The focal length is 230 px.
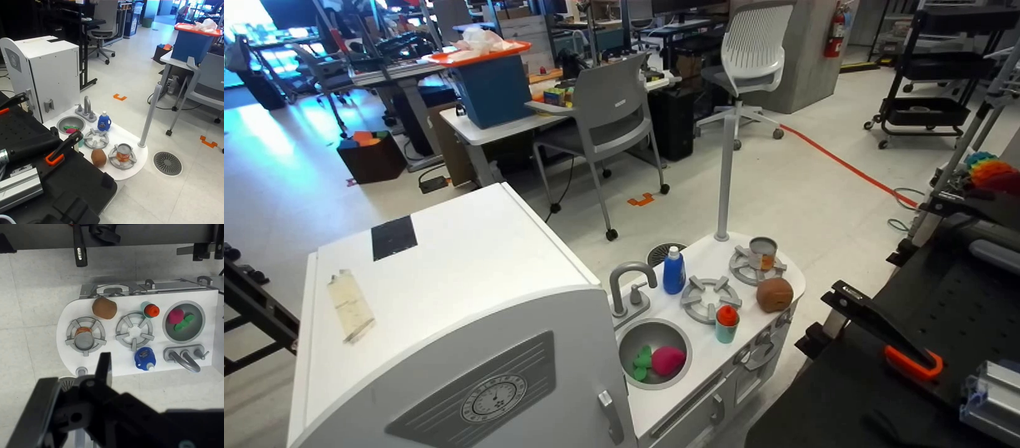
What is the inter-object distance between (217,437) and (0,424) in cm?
160.0

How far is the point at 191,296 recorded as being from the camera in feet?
2.559

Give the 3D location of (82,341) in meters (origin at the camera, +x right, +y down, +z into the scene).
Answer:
(-0.091, 0.018, 0.727)

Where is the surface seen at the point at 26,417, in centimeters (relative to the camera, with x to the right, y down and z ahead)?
(-3.3, 3.1, 9.1)

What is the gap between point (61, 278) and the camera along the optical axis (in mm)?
1174

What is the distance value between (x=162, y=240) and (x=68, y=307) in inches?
15.98

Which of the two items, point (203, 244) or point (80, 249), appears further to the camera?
point (203, 244)

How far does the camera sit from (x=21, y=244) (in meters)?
0.431

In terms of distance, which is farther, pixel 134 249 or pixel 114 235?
pixel 134 249

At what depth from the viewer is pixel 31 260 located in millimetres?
1134

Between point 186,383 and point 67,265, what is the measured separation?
3.272 ft

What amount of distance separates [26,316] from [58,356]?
0.896ft

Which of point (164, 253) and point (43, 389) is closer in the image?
point (43, 389)

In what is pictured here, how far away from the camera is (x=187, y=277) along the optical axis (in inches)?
48.02

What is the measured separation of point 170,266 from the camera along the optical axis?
3.908ft

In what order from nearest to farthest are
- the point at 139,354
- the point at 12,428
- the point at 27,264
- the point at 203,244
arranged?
the point at 203,244 → the point at 139,354 → the point at 27,264 → the point at 12,428

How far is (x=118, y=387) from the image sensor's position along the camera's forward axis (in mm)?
1415

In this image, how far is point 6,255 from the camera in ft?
3.672

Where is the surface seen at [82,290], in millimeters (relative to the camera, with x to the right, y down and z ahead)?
(-121, -190, 974)

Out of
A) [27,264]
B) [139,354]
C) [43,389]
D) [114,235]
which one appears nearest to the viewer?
[43,389]

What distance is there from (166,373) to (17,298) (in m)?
0.939

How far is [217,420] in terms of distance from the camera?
87 mm

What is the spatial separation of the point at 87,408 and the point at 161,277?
1.184m
